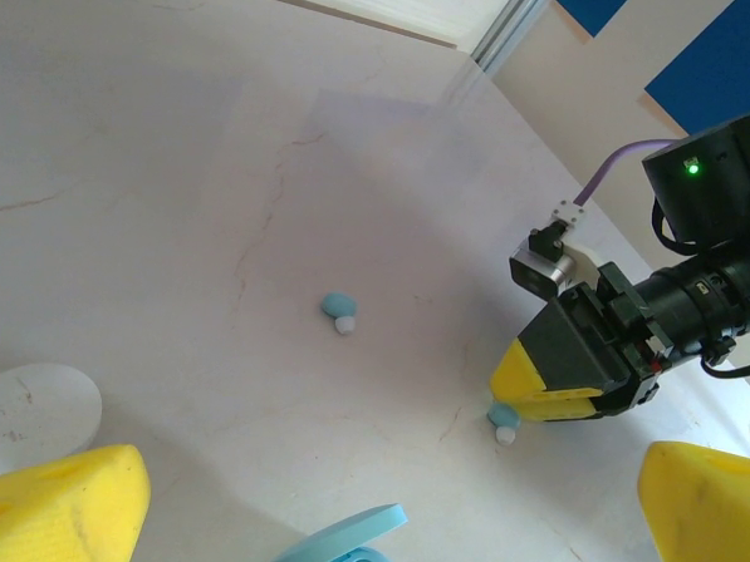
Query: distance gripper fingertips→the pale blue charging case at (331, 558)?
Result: 0.106 meters
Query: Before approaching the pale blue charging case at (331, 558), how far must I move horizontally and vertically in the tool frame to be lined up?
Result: 0.021 meters to the left / 0.093 meters down
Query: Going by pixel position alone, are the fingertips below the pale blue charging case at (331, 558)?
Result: no
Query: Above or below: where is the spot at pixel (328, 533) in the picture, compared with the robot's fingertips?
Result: below
